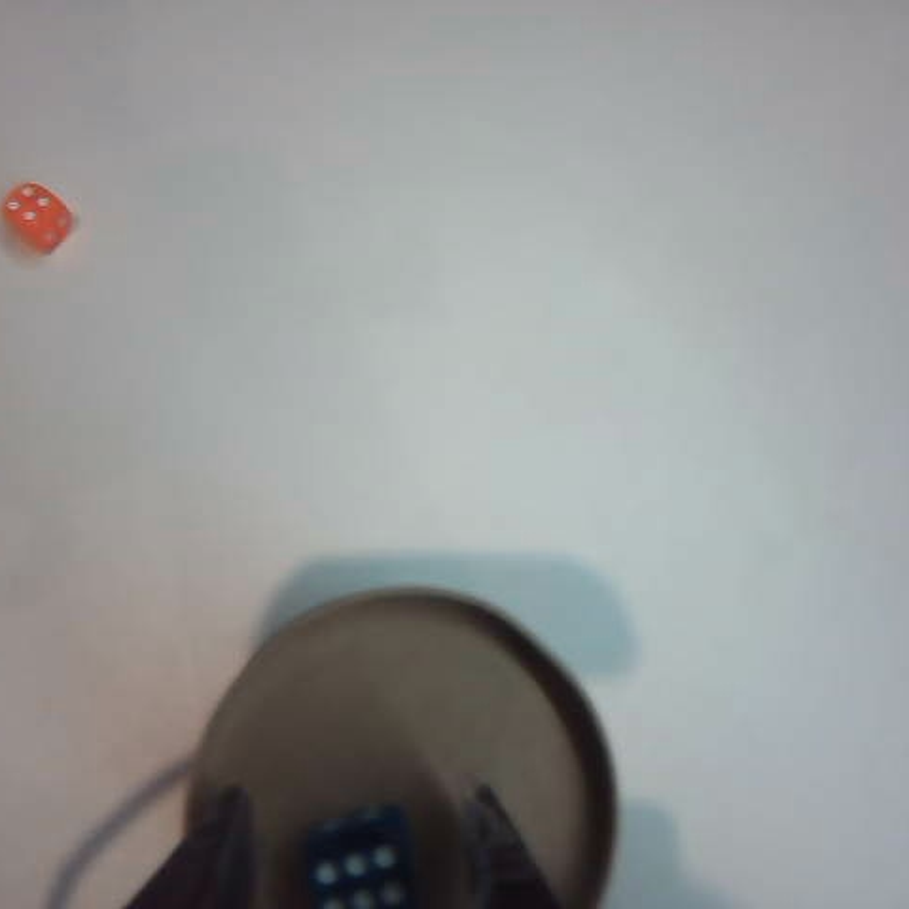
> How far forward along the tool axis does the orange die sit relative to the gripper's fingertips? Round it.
6 in
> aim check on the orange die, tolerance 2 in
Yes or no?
no
